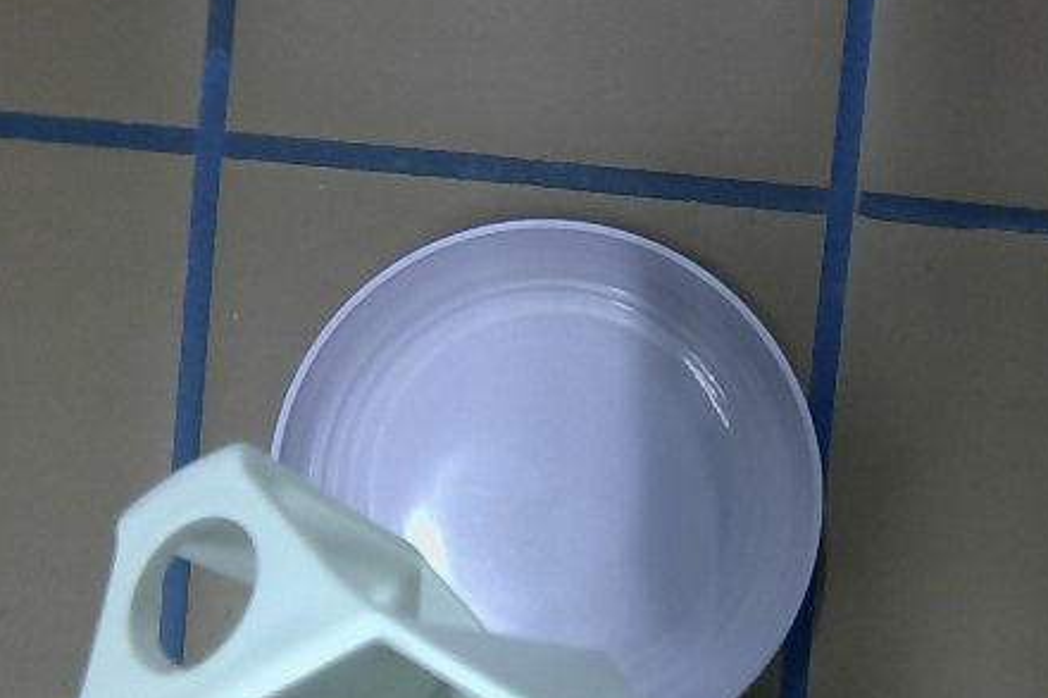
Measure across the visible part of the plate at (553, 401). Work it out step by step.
Real span ≈ 19.0 cm
Edges: (380, 274), (796, 608)
Apparent span = √((796 - 380)² + (608 - 274)²) = 533 px
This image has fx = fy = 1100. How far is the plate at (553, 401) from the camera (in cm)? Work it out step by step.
Depth = focal length · real span / apparent span = 1100 · 19.0 / 533 = 39.2 cm
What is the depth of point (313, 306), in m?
0.414
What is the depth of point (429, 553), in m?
0.412
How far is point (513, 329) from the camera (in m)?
0.409
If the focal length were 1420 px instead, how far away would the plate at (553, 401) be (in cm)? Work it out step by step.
Depth = focal length · real span / apparent span = 1420 · 19.0 / 533 = 50.6 cm
